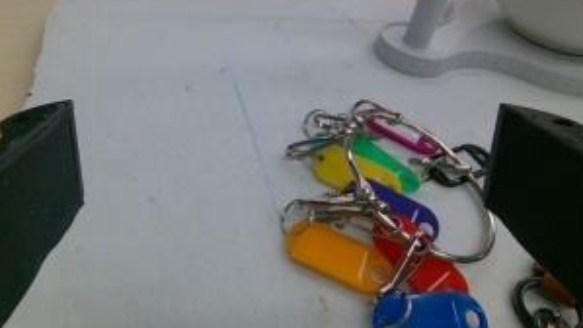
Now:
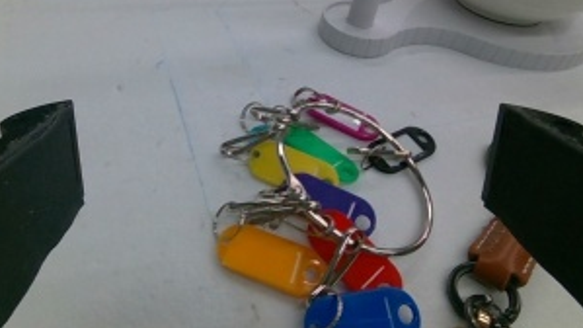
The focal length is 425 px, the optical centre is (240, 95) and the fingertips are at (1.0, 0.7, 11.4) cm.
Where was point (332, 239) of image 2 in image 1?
[400, 240]
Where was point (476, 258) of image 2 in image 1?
[542, 274]
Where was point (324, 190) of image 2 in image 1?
[388, 195]
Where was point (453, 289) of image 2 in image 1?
[519, 301]
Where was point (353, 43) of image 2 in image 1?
[410, 62]
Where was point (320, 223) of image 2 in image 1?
[389, 224]
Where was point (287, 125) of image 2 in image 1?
[353, 131]
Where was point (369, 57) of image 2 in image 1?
[425, 76]
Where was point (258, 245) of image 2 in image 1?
[325, 241]
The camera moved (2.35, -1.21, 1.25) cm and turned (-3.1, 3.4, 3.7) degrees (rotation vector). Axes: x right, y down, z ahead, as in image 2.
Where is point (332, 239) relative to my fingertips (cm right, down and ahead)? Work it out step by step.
Same point in image 1: (400, 240)
Lens distortion: small
Corrected for the turn = (400, 240) rotated by (3.1, -3.4, -3.7) degrees = (377, 203)
Parallax in x = 377 - 332 = 45 px
Pixels from centre = 377 - 240 = 137 px
Depth = (focal length × move right - pixels from centre × move ahead) / parallax = (425 × 2.35 - 137 × 1.25) / 45 = (998.75 - 171.25) / 45 = 827.5 / 45 = 18.4 cm
Right of the camera = (x - centre x) × depth / focal length = (332 - 240) × 18.4 / 425 = 4.0 cm
Down from the camera = (y - centre y) × depth / focal length = (239 - 95) × 18.4 / 425 = 6.2 cm
Offset = (right, down, depth) - fingertips = (4.0, 6.2, 18.4) - (1.0, 0.7, 11.4) = (3.0, 5.5, 7.0) cm
Would closing now pinch that exact spot? no
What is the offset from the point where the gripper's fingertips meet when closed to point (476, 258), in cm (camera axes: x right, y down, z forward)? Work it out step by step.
Same point in image 1: (542, 274)
Lens distortion: small
Corrected for the turn = (542, 274) rotated by (3.1, -3.4, -3.7) degrees = (510, 223)
Parallax in y = 223 - 258 = -35 px
Pixels from centre = 223 - 95 = 128 px
Depth = (focal length × move down - pixels from centre × move ahead) / parallax = (425 × (-1.21) - 128 × 1.25) / (-35) = (-514.25 - 160) / (-35) = -674.25 / (-35) = 19.3 cm
Right of the camera ≈ 10.9 cm
Down from the camera ≈ 7.5 cm
Offset = (right, down, depth) - fingertips = (10.9, 7.5, 19.3) - (1.0, 0.7, 11.4) = (9.9, 6.8, 7.9) cm
Would closing now pinch that exact spot? no
